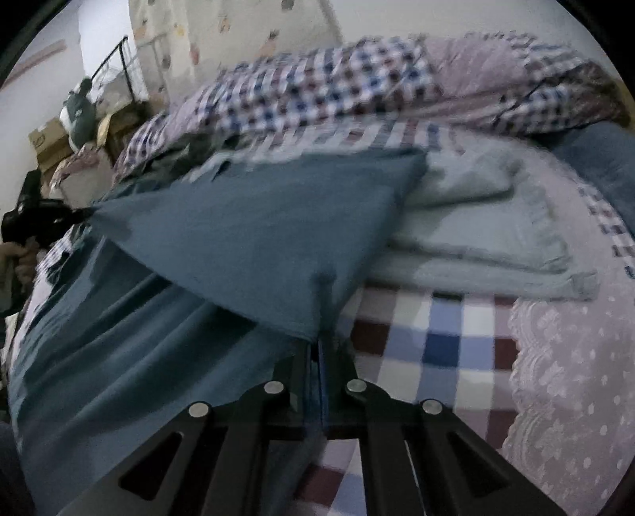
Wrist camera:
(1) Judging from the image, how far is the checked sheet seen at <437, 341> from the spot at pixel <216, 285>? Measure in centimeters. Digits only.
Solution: 14.4
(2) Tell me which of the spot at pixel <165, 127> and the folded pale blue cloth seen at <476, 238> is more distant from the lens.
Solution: spot at pixel <165, 127>
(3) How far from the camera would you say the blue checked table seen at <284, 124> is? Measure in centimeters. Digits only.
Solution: Not in the image
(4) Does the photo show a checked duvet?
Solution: Yes
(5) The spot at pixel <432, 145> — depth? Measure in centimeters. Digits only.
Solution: 35.1
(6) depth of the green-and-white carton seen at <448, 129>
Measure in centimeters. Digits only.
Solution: Green-and-white carton not found
